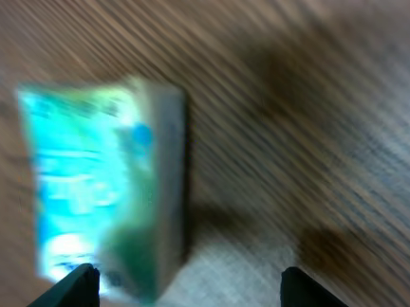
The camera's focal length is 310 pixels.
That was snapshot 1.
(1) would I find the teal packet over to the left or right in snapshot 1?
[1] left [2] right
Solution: [1] left
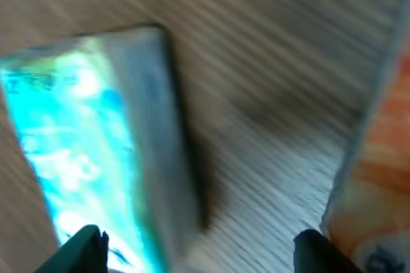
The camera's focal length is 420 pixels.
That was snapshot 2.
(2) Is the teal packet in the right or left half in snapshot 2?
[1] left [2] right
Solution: [1] left
